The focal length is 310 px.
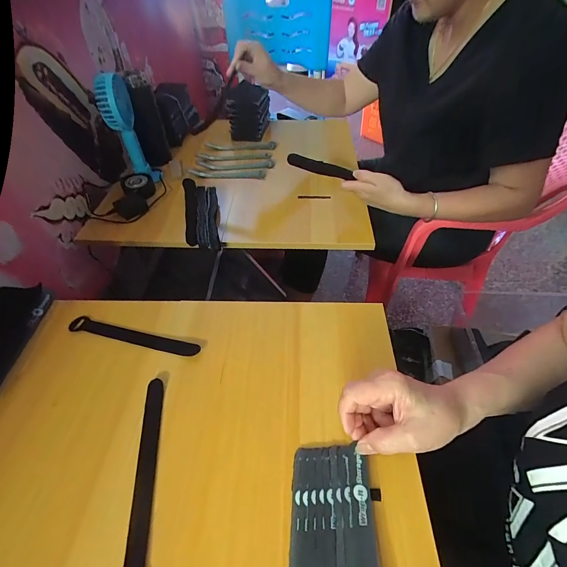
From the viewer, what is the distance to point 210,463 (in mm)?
319

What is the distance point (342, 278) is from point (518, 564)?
41.39 inches

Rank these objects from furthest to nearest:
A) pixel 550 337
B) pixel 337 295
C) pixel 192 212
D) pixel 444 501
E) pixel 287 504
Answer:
pixel 337 295 → pixel 192 212 → pixel 444 501 → pixel 550 337 → pixel 287 504

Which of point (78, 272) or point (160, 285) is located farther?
point (160, 285)

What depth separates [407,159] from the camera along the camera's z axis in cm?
67.6

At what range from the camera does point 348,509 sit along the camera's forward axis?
0.28 meters

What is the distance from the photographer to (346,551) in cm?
26.3

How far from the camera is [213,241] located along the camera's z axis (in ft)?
1.92

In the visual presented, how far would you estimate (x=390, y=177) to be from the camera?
0.54 metres

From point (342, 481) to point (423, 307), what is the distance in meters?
0.97

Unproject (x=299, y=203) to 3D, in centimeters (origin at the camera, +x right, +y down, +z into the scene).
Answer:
(3.6, -18.0, 70.1)

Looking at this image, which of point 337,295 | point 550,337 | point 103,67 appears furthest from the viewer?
point 337,295

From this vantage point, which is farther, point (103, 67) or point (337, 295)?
point (337, 295)

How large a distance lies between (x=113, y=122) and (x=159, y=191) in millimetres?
152

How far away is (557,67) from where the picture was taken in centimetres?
56.3

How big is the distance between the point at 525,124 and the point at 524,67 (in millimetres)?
139

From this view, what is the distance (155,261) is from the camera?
117.7 cm

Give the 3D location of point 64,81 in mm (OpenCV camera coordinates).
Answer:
(-414, -382, 585)

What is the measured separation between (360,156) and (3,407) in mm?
2420

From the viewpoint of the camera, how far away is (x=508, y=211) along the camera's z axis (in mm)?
548

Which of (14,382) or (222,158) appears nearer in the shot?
(14,382)

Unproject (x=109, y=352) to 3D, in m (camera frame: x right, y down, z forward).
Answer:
(-0.227, 0.090, 0.404)

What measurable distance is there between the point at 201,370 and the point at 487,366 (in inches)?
13.12
